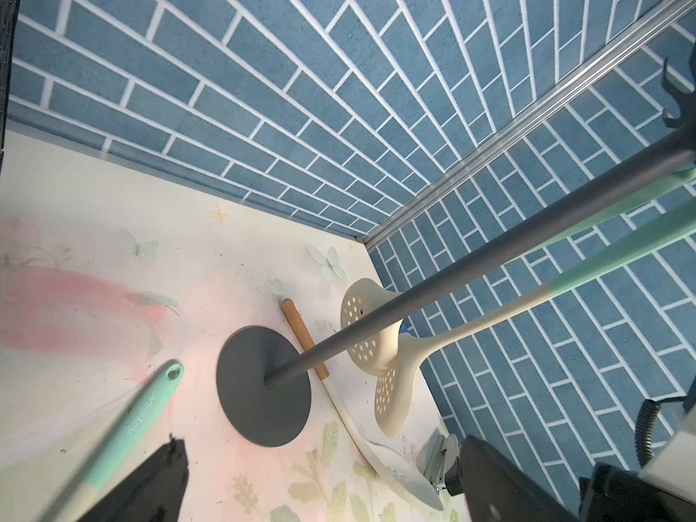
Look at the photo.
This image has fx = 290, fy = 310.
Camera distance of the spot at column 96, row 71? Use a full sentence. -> In camera coordinates, the spot at column 96, row 71 has a depth of 29.6 centimetres.
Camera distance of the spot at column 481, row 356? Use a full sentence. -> In camera coordinates, the spot at column 481, row 356 has a depth of 68.6 centimetres.
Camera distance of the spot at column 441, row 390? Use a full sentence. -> In camera coordinates, the spot at column 441, row 390 has a depth of 72.6 centimetres.
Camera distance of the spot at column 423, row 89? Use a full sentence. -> In camera coordinates, the spot at column 423, row 89 has a depth of 49.5 centimetres.
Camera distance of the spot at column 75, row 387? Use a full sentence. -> In camera coordinates, the spot at column 75, row 387 has a depth of 21.3 centimetres.
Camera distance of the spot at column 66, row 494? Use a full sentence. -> In camera coordinates, the spot at column 66, row 494 has a depth of 18.1 centimetres.
